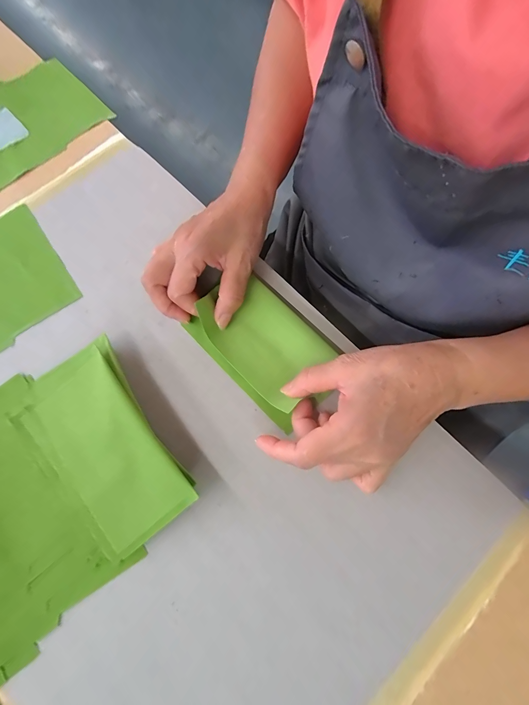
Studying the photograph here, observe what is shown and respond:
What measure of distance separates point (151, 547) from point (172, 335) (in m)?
0.177

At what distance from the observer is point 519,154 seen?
155 millimetres

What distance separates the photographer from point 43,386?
268mm

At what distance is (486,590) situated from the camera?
0.225 metres

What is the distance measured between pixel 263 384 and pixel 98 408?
5.48 inches

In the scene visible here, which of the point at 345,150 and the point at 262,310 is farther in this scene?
the point at 262,310

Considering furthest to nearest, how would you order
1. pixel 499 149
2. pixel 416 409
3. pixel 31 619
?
pixel 31 619 > pixel 416 409 > pixel 499 149

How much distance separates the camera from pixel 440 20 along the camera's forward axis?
0.483 feet

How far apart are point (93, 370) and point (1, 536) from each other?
141 millimetres

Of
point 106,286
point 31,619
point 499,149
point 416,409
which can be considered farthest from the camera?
point 106,286

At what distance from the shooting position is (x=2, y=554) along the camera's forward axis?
0.231 meters

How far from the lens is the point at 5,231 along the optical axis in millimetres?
329

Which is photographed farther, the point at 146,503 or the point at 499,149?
the point at 146,503

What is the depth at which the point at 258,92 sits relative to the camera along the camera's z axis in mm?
296

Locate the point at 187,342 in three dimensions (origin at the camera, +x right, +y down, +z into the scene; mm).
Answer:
(-74, -10, 292)

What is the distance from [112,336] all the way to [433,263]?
289mm

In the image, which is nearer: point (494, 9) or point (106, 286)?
point (494, 9)

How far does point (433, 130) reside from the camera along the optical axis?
178 millimetres

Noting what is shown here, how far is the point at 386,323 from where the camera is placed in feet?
1.029

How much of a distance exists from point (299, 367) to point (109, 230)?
0.837 ft

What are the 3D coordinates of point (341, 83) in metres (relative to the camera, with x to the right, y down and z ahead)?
(0.048, -0.168, 0.190)

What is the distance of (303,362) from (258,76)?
0.287 meters

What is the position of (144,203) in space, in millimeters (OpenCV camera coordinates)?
(-138, -172, 351)
